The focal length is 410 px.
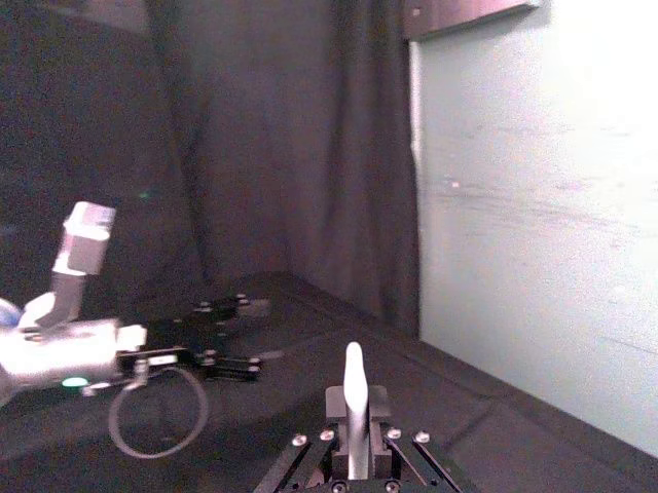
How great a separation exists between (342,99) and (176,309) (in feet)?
1.780

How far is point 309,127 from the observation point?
2.795 feet

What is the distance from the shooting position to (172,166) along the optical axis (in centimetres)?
77.4

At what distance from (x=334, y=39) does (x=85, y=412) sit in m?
0.766

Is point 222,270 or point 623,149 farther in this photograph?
point 222,270

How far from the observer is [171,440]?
43.4 cm

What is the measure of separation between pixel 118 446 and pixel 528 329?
2.316 feet

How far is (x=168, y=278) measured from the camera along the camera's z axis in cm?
83.4

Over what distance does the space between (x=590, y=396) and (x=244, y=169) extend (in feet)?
2.552

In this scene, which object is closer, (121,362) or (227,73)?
(121,362)

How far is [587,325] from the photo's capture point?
0.687 m

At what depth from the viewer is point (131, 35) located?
2.234ft

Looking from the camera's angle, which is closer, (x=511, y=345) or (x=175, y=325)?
(x=175, y=325)

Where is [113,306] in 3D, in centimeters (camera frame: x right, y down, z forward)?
(-42.7, 11.8, 80.0)

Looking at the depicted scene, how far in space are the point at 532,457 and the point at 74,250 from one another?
438 millimetres

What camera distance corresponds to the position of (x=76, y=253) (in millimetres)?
303

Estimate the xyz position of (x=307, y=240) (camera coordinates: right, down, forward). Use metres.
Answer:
(-0.047, -0.014, 0.929)

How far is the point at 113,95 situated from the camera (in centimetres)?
69.5

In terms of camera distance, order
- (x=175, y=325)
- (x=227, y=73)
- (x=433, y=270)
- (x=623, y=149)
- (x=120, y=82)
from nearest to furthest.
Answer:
(x=175, y=325) < (x=623, y=149) < (x=120, y=82) < (x=227, y=73) < (x=433, y=270)

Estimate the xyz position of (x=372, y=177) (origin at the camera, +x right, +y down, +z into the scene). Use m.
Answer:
(0.098, -0.156, 0.901)

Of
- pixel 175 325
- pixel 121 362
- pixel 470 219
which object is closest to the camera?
pixel 121 362

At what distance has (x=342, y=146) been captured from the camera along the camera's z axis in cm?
87.8

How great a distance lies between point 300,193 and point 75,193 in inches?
16.86
